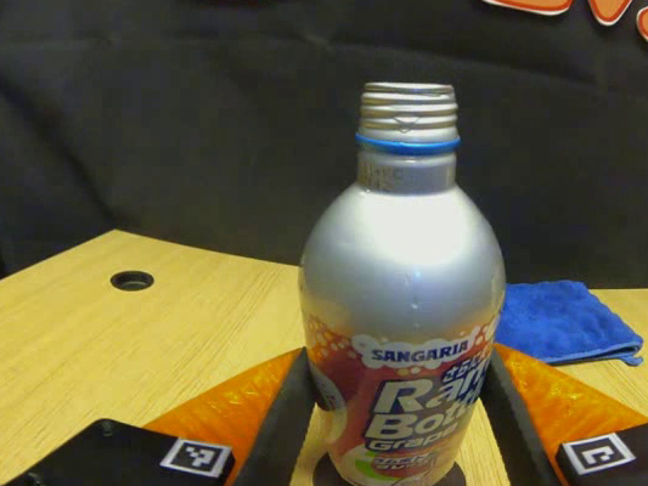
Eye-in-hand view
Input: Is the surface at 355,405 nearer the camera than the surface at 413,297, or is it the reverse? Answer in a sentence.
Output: It's the surface at 413,297.
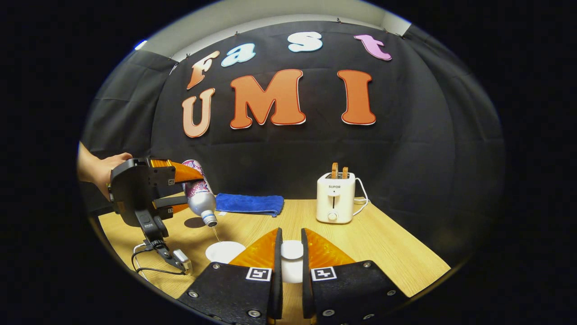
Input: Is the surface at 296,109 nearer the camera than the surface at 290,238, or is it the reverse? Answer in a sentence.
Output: It's the surface at 290,238.
